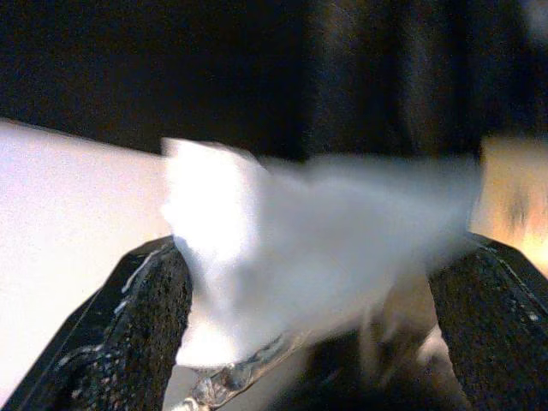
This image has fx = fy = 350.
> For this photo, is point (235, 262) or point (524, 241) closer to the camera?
point (235, 262)
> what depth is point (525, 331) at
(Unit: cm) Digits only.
6.3
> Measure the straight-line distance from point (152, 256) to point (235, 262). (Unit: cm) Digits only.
2.1
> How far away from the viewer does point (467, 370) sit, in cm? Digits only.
8.2
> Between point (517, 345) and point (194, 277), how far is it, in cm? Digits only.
7.3
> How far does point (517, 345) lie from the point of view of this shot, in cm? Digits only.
6.5
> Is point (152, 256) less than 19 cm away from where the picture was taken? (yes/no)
Yes
